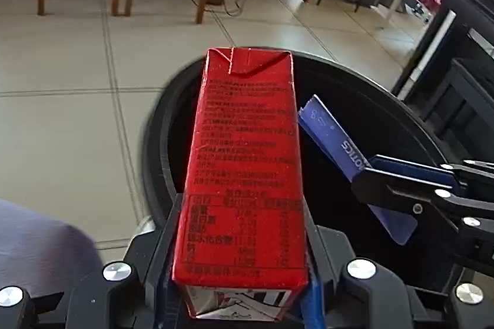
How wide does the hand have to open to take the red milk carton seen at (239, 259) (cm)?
2.9 cm
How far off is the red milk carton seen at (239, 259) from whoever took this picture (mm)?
77 mm
